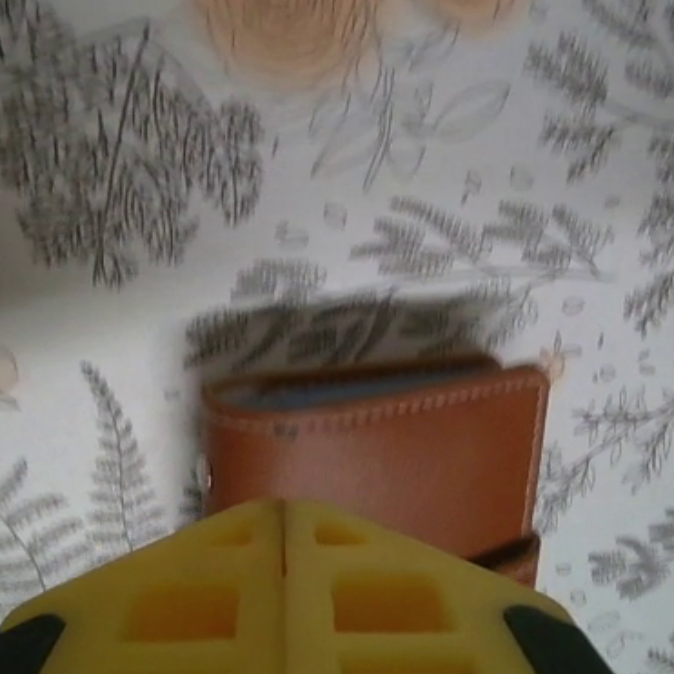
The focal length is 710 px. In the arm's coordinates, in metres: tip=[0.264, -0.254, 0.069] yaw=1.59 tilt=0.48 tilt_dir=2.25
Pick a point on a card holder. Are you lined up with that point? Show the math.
Card holder: pixel (427, 446)
Going straight down, the gripper lands at: (190, 419)
Gap right in the image: about 0.045 m
Gap up in the image: about -0.009 m
Image right, in the arm's axes = (cos(yaw), sin(yaw)) = (cos(1.59), sin(1.59)) = (-0.019, 1.000)
Image up, in the arm's axes = (-sin(yaw), cos(yaw)) = (-1.000, -0.019)
Move = gap right * image right + gap up * image up = 0.045 * (-0.019, 1.000) + (-0.009) * (-1.000, -0.019) = (0.008, 0.045) m
Goal = tip + move = (0.264, -0.254) + (0.008, 0.045) = (0.272, -0.209) m
Length of the move = sqrt(0.008^2 + 0.045^2) = 0.046 m
Lined up (within 0.02 m)? 0.046 >= 0.02, so no
